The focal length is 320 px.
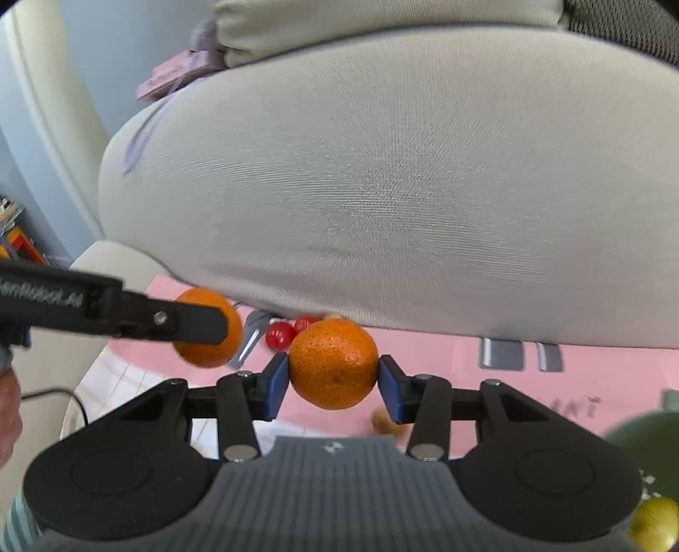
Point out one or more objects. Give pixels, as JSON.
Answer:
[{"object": "green bowl", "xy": [649, 446]}, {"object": "small tan fruit", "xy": [382, 421]}, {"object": "yellow-green fruit", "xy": [656, 525]}]

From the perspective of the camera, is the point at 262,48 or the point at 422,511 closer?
the point at 422,511

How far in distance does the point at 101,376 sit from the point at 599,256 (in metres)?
0.543

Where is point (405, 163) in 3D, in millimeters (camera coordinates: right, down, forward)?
(54, -102, 241)

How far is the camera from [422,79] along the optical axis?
212 millimetres

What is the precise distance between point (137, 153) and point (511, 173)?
0.464m

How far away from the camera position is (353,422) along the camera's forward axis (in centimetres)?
25.4

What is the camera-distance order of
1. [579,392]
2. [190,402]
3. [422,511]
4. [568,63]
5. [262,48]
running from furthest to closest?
1. [262,48]
2. [579,392]
3. [568,63]
4. [190,402]
5. [422,511]

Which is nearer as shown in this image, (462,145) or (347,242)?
(462,145)

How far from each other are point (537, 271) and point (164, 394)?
10.60 inches

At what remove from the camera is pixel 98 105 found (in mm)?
592

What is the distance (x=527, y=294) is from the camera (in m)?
0.244

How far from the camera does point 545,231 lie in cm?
21.5

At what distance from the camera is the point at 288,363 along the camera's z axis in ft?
0.460

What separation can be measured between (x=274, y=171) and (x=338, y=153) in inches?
2.72

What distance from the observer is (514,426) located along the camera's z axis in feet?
0.204

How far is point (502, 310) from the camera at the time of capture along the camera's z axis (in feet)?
0.855

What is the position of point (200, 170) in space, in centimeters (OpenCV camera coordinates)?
(-16.1, -13.9, 32.8)
